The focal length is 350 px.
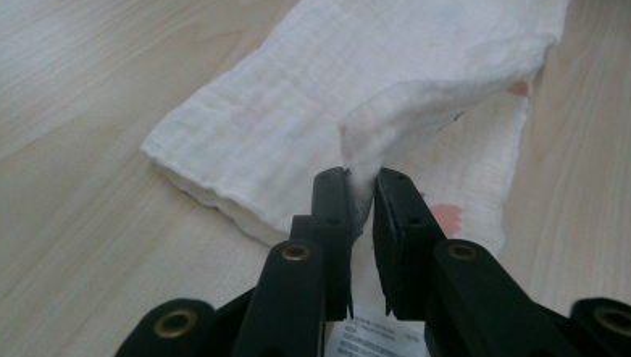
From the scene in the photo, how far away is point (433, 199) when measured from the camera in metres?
0.145

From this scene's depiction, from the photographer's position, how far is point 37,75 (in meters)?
0.158

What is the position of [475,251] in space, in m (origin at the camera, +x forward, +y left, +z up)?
(0.069, -0.032, -0.015)

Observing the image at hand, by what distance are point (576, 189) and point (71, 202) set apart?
21.3 cm

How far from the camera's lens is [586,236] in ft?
0.478

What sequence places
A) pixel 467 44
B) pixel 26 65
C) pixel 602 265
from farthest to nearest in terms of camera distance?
pixel 467 44
pixel 26 65
pixel 602 265

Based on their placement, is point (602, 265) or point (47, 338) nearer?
point (47, 338)

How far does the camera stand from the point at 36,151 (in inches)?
5.50

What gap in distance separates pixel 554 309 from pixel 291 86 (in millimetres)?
140

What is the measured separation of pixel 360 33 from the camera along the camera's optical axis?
0.190 m

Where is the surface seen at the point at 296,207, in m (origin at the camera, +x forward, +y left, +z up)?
(0.133, 0.007, -0.011)

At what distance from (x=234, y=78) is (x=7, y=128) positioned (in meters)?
0.093

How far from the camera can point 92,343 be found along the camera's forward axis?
11.0 centimetres

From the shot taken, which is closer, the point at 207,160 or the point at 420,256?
the point at 420,256

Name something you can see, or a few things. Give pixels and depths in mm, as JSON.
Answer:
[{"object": "white cloth", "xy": [371, 70], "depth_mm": 178}]

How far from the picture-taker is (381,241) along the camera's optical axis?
0.290 feet

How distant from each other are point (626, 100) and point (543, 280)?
0.135 metres

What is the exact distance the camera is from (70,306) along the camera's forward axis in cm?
11.4
